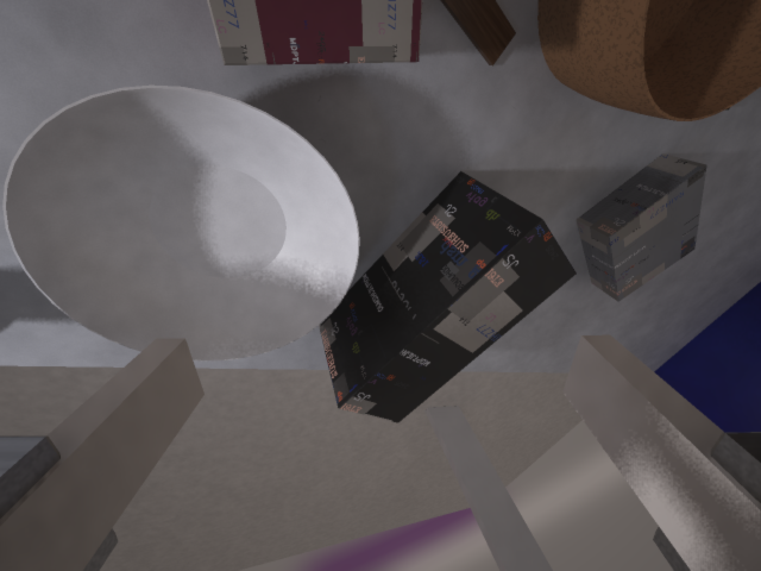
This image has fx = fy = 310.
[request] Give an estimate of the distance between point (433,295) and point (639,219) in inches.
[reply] 11.4in
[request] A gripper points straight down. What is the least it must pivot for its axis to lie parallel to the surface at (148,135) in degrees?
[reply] 51°
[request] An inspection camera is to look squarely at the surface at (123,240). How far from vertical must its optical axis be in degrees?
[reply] 35°
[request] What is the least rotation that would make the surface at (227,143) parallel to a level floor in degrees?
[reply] 36°
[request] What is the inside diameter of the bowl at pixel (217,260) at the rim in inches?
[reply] 8.2in
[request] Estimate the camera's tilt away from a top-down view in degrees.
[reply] 41°
